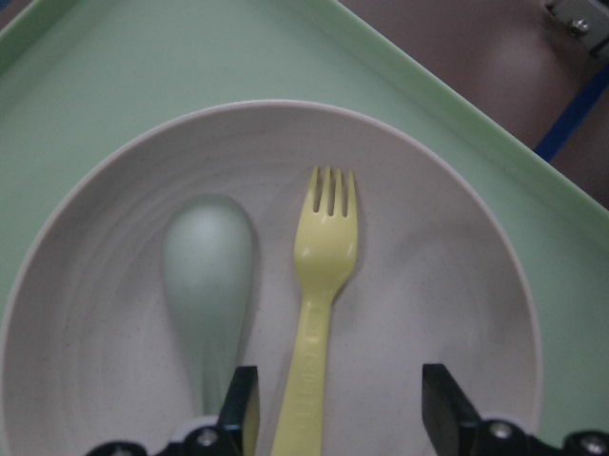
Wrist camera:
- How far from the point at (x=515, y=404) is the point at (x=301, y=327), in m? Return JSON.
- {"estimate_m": 0.088}
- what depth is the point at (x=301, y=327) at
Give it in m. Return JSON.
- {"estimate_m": 0.181}
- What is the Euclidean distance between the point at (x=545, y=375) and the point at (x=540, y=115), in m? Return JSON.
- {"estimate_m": 0.124}
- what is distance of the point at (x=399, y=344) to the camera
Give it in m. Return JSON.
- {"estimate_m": 0.188}
